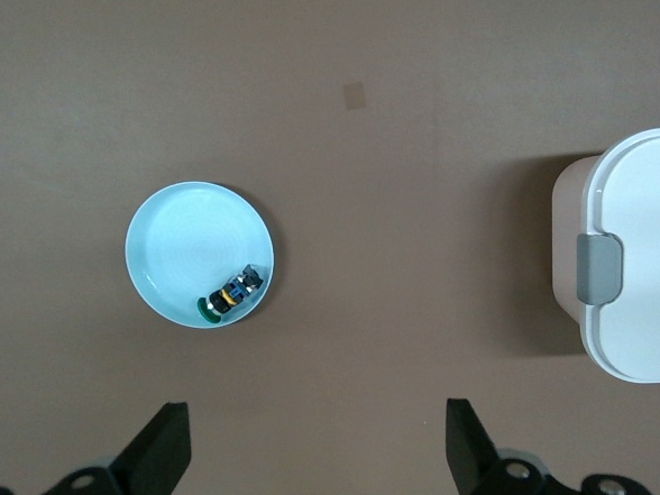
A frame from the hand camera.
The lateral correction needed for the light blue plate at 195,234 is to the left.
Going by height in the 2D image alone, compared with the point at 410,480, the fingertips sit higher.
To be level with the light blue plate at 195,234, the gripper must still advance 38.7 cm.
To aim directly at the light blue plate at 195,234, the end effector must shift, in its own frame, up.
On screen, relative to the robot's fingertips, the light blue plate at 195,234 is higher.
